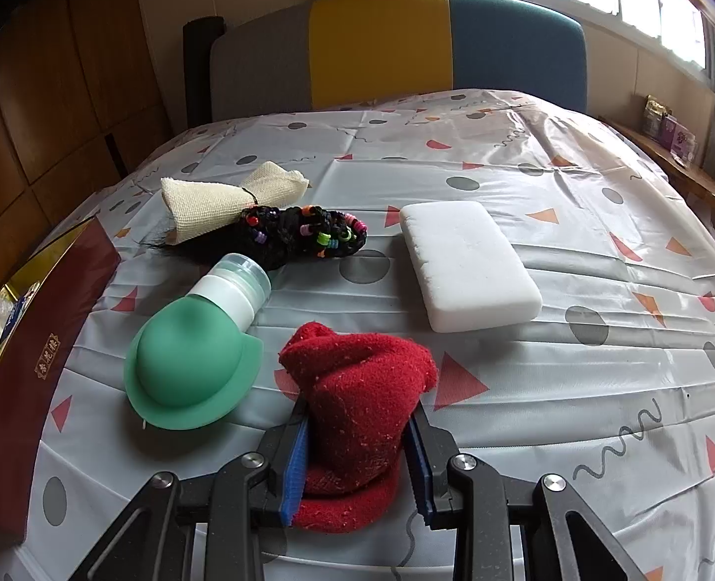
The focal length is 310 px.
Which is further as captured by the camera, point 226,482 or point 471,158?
point 471,158

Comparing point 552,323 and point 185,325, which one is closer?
point 185,325

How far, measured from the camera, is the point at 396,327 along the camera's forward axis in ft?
0.488

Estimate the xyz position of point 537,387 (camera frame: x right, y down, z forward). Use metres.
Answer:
(0.083, 0.042, 0.117)

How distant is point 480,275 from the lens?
0.141 meters

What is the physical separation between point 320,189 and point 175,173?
0.297 meters

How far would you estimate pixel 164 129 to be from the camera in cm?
109.8

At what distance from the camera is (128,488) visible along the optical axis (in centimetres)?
9.0

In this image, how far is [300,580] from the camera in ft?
0.228

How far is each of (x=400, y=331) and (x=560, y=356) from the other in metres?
0.085

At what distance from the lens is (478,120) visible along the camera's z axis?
0.375 meters

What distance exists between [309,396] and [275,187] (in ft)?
0.521

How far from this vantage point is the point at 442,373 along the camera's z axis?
12.8 centimetres

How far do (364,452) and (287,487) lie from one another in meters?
0.029

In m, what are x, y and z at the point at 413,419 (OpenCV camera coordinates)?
(0.019, 0.042, 0.093)

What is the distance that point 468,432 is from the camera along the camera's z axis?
0.354 ft

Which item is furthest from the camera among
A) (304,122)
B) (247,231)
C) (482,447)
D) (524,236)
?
(304,122)

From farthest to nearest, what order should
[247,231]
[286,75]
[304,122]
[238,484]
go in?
[286,75]
[304,122]
[247,231]
[238,484]

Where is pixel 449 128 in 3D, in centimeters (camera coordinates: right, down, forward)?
(12.9, -23.4, 37.9)

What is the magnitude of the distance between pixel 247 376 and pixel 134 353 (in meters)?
0.067

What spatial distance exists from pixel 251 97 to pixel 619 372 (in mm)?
1015

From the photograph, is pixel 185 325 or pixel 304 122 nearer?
pixel 185 325

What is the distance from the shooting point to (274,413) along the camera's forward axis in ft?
0.395
